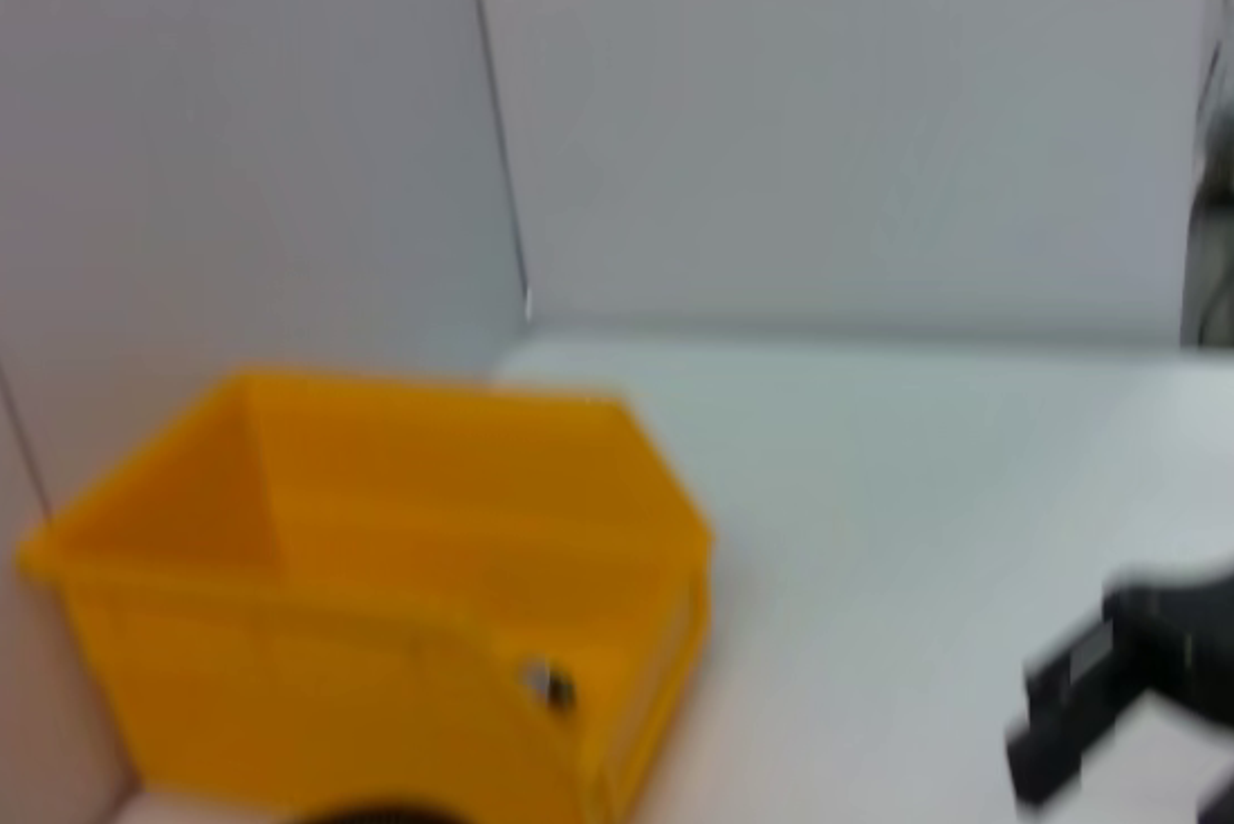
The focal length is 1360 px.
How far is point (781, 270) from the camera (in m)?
0.84
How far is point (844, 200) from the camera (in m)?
0.80
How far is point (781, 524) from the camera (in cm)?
68.0
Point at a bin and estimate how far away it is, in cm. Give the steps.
Location: (326, 591)
Endpoints: (49, 583), (702, 636)
Span in the image = sqrt((702 - 49)**2 + (636 - 583)**2) = 655 px
Physical span ~ 24.3 cm
Distance = focal length * physical span / span in the image = 1360 * 24.3 / 655 = 50.5 cm
